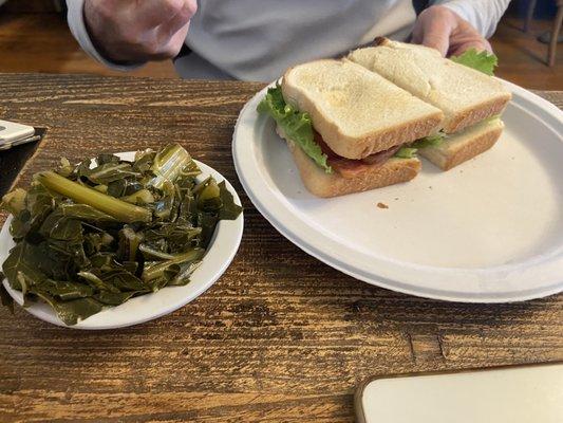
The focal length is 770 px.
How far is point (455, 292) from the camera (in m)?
0.417
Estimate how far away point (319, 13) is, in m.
0.625
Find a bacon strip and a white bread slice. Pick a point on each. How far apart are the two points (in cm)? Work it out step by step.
Bacon strip: at (353, 164), depth ≈ 50.4 cm
White bread slice: at (436, 80), depth ≈ 56.3 cm
Difference in the image plane ≈ 9.2 cm
Depth difference = 56.3 − 50.4 = 5.9 cm
Distance = √(difference in the image plane² + depth difference²) = √(9.2² + 5.9²) = 10.9 cm
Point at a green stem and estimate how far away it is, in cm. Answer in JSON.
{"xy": [94, 198], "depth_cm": 40.1}
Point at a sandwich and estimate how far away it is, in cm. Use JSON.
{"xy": [349, 127], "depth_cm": 50.5}
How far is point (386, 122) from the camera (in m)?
0.511
